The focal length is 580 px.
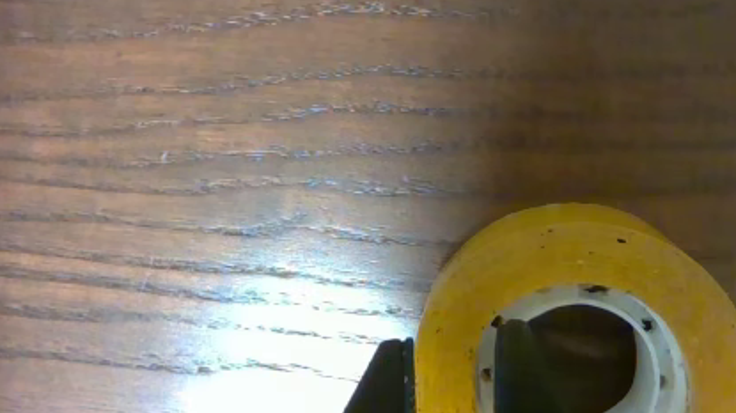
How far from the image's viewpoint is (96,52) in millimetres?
121

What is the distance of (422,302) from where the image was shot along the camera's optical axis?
0.375 feet

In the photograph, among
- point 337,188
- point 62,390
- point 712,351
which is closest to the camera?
point 712,351

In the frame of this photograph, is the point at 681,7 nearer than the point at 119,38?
Yes

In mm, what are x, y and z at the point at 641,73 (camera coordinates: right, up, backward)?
(49, 24, -96)

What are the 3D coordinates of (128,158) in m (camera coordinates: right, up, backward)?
(-0.048, 0.010, -0.124)

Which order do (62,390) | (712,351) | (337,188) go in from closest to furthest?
(712,351), (337,188), (62,390)

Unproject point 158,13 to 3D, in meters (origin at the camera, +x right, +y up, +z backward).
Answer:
(-0.041, 0.038, -0.116)

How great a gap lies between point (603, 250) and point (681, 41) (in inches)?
1.62

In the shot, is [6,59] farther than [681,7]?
Yes

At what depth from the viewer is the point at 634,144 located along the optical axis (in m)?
0.10

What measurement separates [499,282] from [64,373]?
0.10 metres

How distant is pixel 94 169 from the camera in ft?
0.41

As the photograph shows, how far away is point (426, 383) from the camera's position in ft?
0.31

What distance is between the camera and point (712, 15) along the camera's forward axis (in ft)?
0.30

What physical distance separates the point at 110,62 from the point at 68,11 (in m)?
0.01

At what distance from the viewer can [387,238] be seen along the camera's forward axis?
0.11 meters

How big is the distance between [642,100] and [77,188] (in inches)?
4.51

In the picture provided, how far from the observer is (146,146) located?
122 mm

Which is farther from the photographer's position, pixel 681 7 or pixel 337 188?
pixel 337 188

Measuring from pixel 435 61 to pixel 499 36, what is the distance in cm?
1.3

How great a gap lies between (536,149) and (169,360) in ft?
0.29

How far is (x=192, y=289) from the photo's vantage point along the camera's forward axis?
126mm
